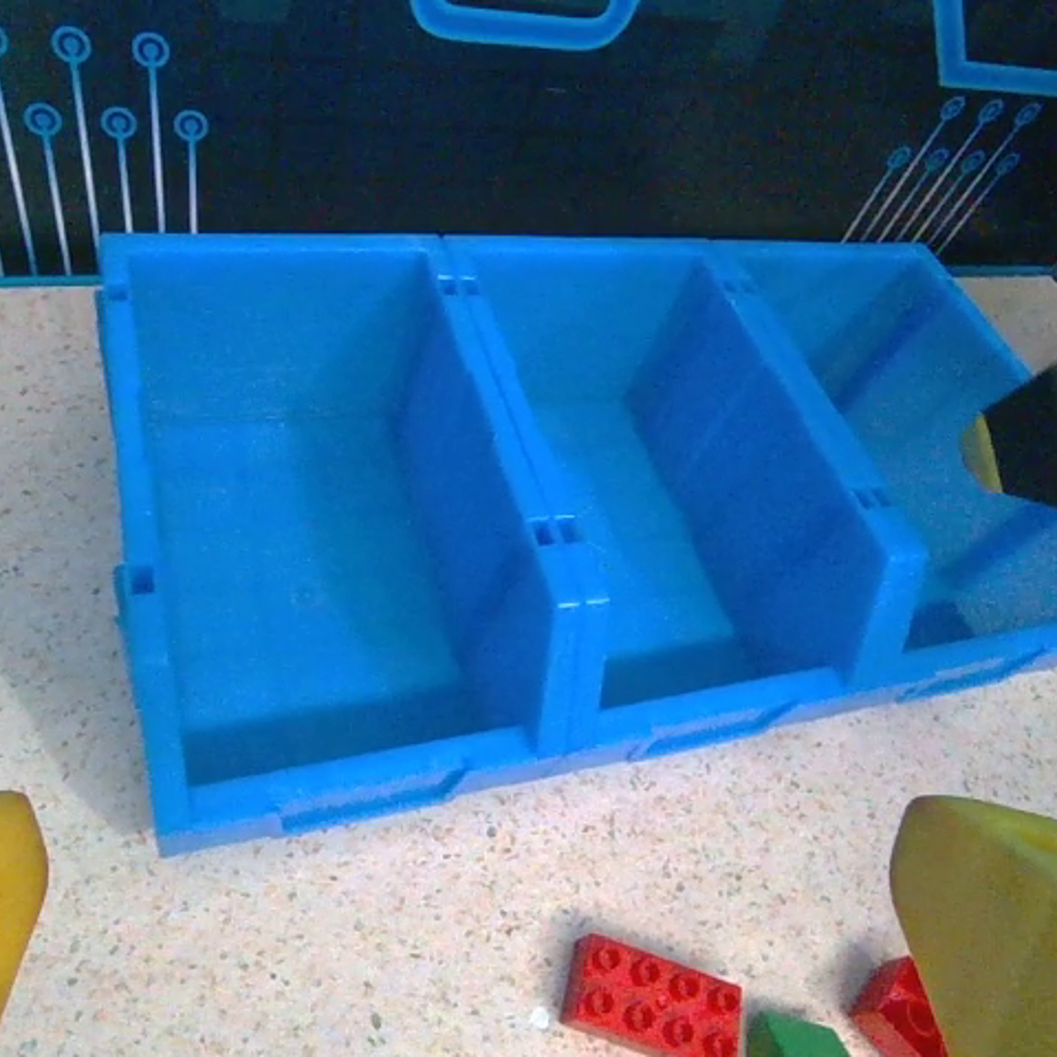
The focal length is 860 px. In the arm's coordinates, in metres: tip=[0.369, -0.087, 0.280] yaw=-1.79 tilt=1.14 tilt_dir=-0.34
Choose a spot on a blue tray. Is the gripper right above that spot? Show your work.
Blue tray: pixel (551, 540)
Spot straight below the gripper: below the image
Offset right in the image: about 0.069 m
Offset up in the image: about 0.159 m
Image right, in the arm's axes = (cos(yaw), sin(yaw)) = (cos(-1.79), sin(-1.79)) = (-0.217, -0.976)
Image up, in the arm's axes = (-sin(yaw), cos(yaw)) = (0.976, -0.217)
Move = offset right * image right + offset up * image up = 0.069 * (-0.217, -0.976) + 0.159 * (0.976, -0.217) = (0.140, -0.102) m
Goal = tip + move = (0.369, -0.087) + (0.140, -0.102) = (0.509, -0.189) m
Distance to move = sqrt(0.140^2 + (-0.102)^2) = 0.173 m
Lined up (within 0.02 m)? 0.173 >= 0.02, so no
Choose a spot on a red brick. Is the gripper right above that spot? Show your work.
Red brick: pixel (650, 998)
Spot straight below the gripper: below the image
Offset right in the image: about 0.134 m
Offset up in the image: about 0.025 m
Image right, in the arm's axes = (cos(yaw), sin(yaw)) = (cos(-1.79), sin(-1.79)) = (-0.217, -0.976)
Image up, in the arm's axes = (-sin(yaw), cos(yaw)) = (0.976, -0.217)
Move = offset right * image right + offset up * image up = 0.134 * (-0.217, -0.976) + 0.025 * (0.976, -0.217) = (-0.005, -0.136) m
Goal = tip + move = (0.369, -0.087) + (-0.005, -0.136) = (0.364, -0.223) m
Distance to move = sqrt((-0.005)^2 + (-0.136)^2) = 0.136 m
Lined up (within 0.02 m)? 0.136 >= 0.02, so no
